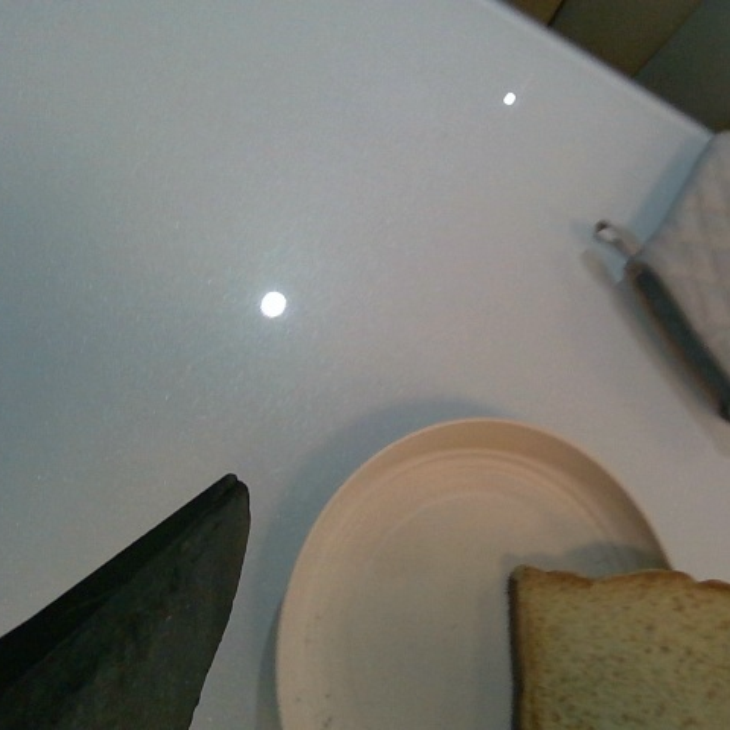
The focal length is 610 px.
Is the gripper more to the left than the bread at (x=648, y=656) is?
Yes.

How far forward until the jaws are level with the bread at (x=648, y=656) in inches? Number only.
4.0

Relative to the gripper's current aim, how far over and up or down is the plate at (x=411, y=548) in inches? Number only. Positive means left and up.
0.9, -6.2

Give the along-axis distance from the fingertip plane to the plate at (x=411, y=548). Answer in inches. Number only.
5.5

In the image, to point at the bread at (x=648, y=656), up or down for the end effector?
down

